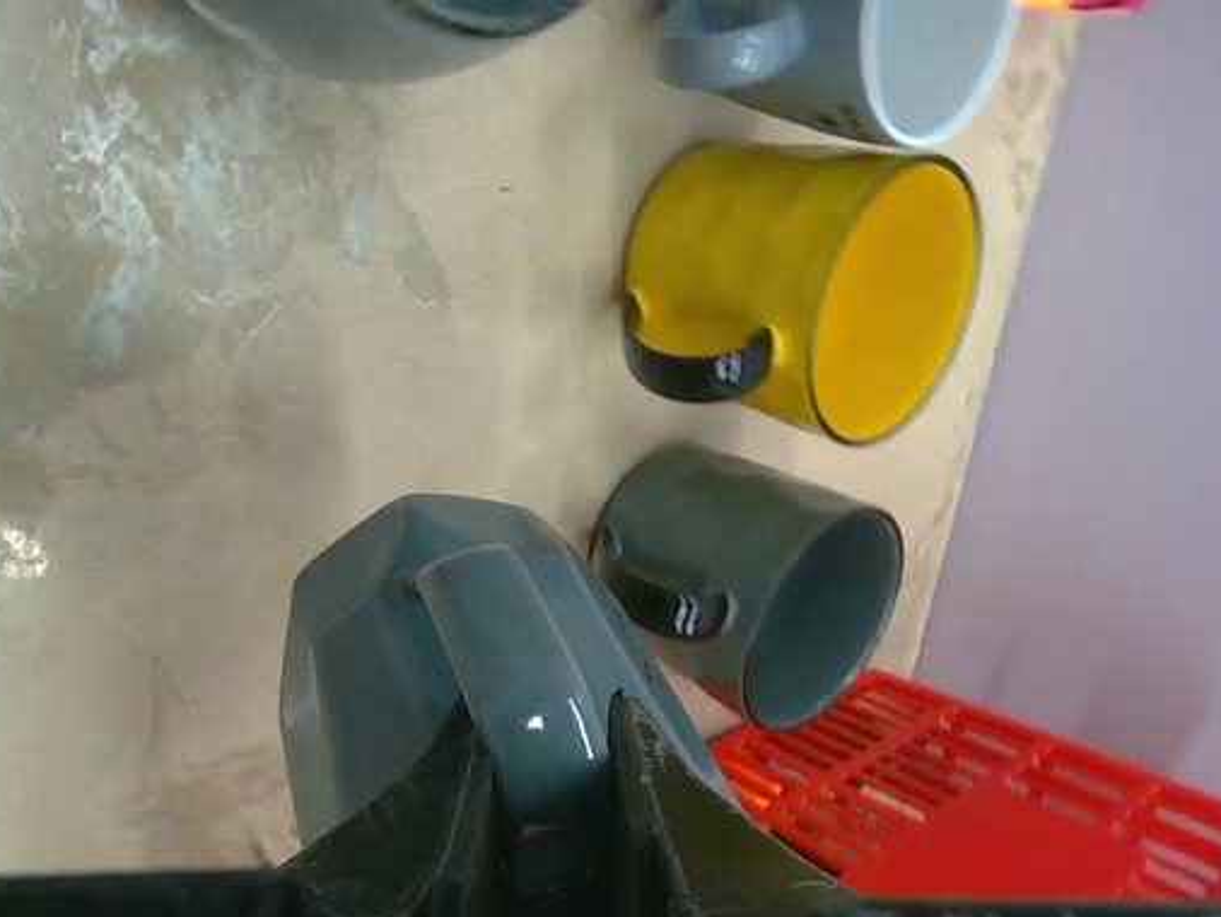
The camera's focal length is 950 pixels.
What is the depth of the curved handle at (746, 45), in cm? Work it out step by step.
True size ≈ 3.7 cm
Edge pixels: (659, 45), (804, 45)
Size in the image = 804 - 659 = 145 px
Distance = focal length · true size / size in the image = 950 · 3.7 / 145 = 24.2 cm
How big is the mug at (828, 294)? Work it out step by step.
True size ≈ 11.6 cm
Edge pixels: (626, 283), (971, 303)
Size in the image = √((971 - 626)² + (303 - 283)²) = 346 px
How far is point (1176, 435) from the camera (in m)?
0.47
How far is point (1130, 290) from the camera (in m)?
0.47
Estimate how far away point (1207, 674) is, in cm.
49.4
